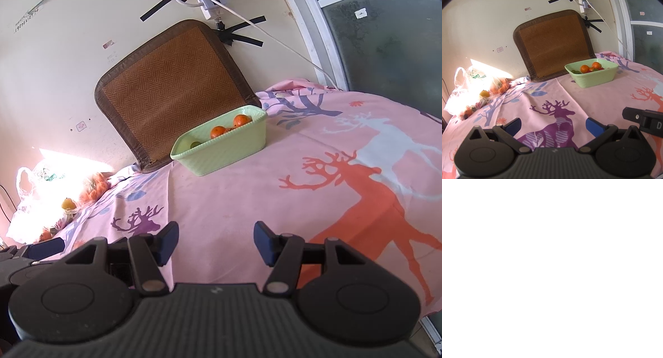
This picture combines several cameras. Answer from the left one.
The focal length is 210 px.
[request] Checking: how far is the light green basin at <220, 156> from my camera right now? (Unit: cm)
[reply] Around 32.7 cm.
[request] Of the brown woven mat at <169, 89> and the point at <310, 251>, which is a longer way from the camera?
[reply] The brown woven mat at <169, 89>.
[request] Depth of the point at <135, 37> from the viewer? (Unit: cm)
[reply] Around 45.5 cm.
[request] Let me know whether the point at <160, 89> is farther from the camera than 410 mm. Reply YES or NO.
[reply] YES.
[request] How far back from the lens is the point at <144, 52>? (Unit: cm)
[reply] Around 46.9 cm.
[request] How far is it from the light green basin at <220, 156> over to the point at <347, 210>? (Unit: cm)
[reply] Around 20.9 cm.
